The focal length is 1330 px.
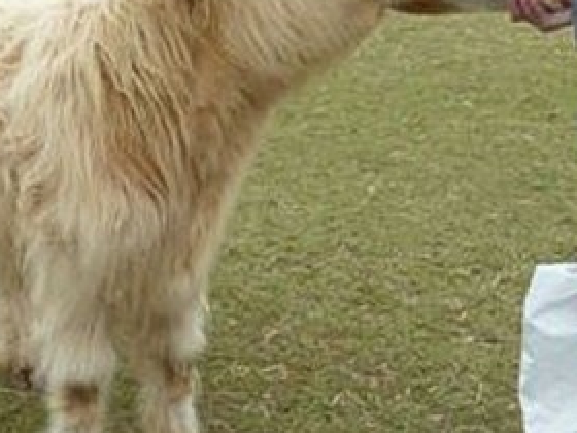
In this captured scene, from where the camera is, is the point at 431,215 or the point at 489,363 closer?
the point at 489,363

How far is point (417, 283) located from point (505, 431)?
1.08 metres

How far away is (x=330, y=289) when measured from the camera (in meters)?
4.64

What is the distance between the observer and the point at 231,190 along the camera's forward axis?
3208mm

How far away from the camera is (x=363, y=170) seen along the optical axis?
596 centimetres

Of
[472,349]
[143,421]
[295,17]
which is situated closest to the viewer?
[295,17]

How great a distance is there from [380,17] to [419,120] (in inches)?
155

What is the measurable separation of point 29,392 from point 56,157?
1.05 meters

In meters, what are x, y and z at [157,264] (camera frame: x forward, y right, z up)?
(3.12, -0.31, -0.11)

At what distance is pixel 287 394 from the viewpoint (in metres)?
3.90

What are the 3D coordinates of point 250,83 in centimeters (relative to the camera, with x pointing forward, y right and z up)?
(300, -9, 30)

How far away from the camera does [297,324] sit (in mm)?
4364

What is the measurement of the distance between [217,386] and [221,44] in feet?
4.34

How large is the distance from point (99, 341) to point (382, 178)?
2.82m

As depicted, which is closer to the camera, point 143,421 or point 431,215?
point 143,421

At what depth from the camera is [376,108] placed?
277 inches

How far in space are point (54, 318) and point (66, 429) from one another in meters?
0.29

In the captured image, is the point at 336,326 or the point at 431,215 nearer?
the point at 336,326

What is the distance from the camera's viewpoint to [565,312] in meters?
1.94

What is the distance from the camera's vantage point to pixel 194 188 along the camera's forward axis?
3.12m

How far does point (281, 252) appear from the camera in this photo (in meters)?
4.98

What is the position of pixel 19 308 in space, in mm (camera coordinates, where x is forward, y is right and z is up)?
(3722, -754, -257)

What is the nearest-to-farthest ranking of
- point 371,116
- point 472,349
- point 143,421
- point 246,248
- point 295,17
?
point 295,17
point 143,421
point 472,349
point 246,248
point 371,116
